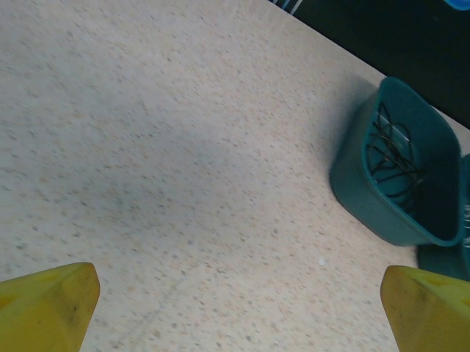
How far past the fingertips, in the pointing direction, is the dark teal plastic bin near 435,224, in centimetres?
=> 23.5 cm
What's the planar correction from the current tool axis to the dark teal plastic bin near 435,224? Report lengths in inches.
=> 10.0 in to the right; 5.9 in down
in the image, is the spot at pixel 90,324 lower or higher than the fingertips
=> lower
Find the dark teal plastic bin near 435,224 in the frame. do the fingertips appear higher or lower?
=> lower
